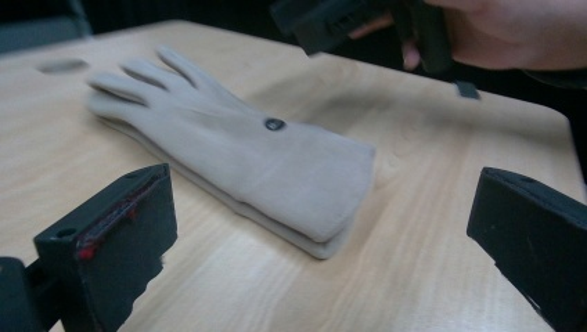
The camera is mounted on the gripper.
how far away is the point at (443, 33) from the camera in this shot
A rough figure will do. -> 22 centimeters
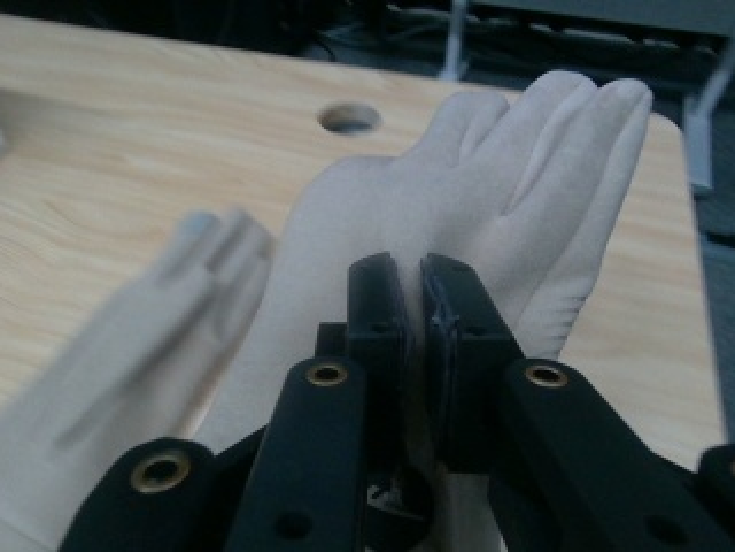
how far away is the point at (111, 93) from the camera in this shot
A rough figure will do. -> 43 centimeters
